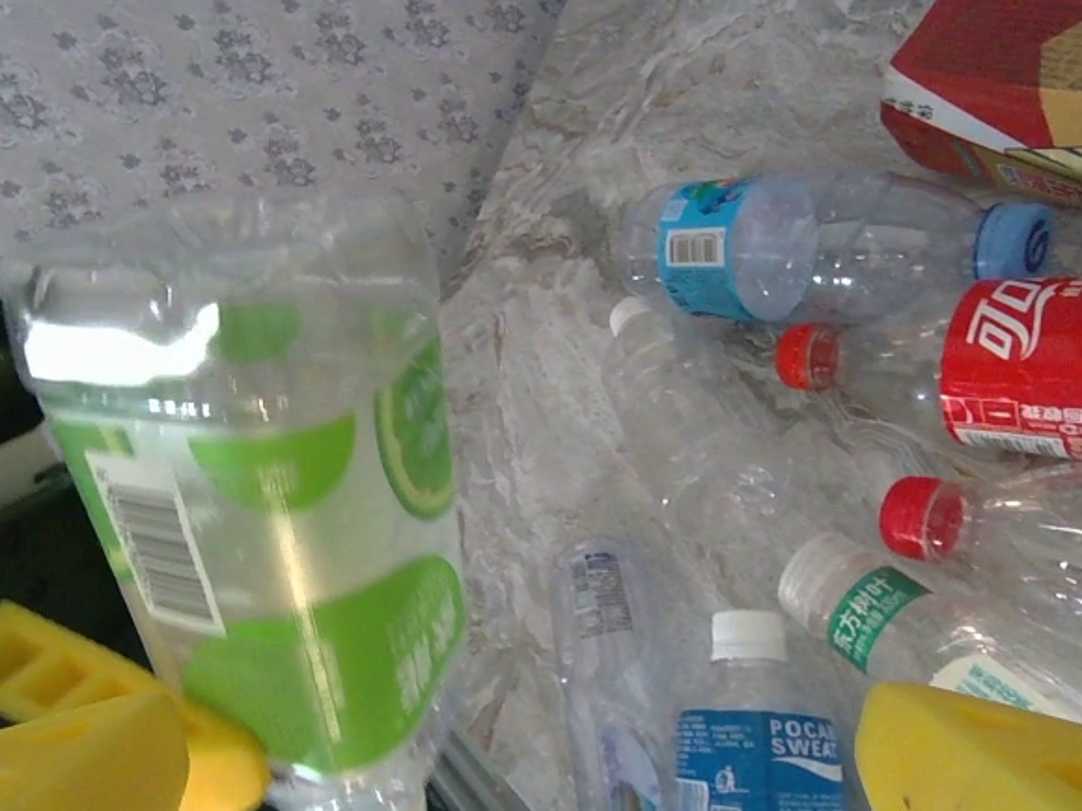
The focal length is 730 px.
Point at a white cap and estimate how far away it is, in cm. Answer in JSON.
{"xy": [745, 634], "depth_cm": 30.3}
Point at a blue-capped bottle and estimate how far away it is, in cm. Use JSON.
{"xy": [840, 247], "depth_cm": 31.3}
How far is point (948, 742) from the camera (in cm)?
7.5
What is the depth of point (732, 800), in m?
0.267
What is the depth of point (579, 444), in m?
0.481
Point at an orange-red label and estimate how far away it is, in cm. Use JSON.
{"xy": [1023, 336], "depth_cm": 23.7}
